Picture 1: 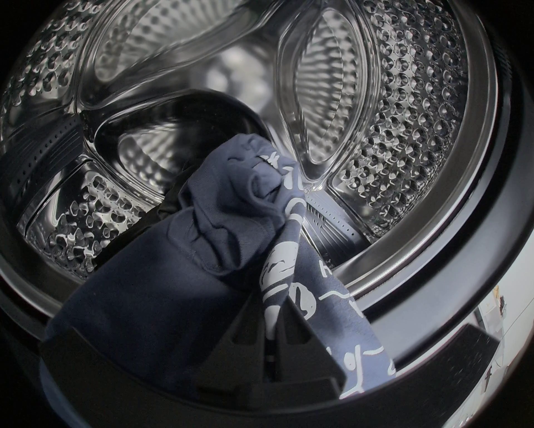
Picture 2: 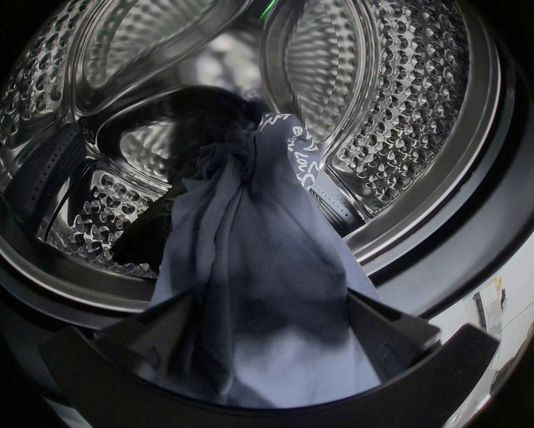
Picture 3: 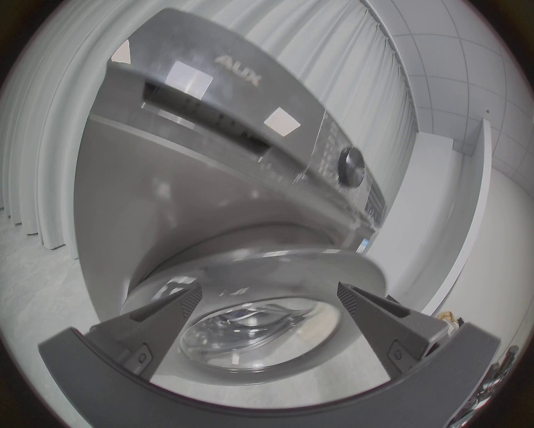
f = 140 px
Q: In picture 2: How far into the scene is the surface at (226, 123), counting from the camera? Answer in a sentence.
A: The z-distance from the camera to the surface at (226, 123) is 7.3 inches.
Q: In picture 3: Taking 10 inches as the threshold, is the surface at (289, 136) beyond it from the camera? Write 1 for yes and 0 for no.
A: 0
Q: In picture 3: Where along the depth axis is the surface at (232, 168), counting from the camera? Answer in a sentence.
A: Along the camera's viewing axis, the surface at (232, 168) is 4.9 inches out.
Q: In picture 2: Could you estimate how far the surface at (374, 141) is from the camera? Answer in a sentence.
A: By my estimate, the surface at (374, 141) is 8.0 inches from the camera.
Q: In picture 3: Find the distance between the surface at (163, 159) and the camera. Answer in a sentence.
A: From where the picture was taken, the surface at (163, 159) is about 3.8 inches away.
